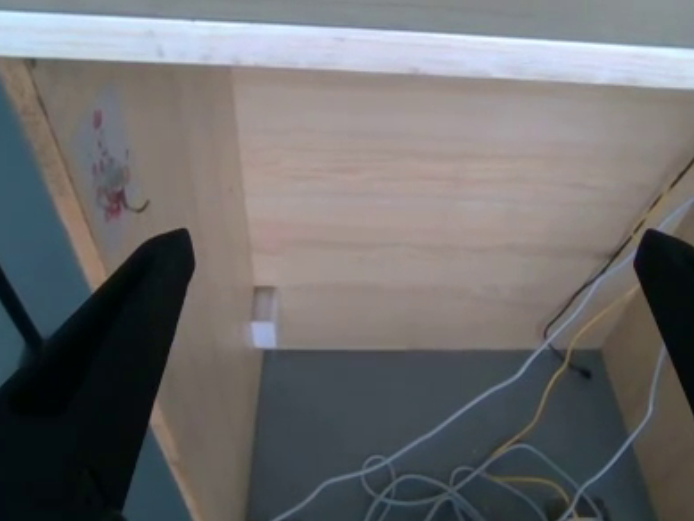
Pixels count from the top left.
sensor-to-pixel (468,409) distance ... 1154 millimetres.
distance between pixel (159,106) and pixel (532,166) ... 607 millimetres.
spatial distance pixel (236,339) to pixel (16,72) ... 644 millimetres.
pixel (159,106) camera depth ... 466 millimetres.
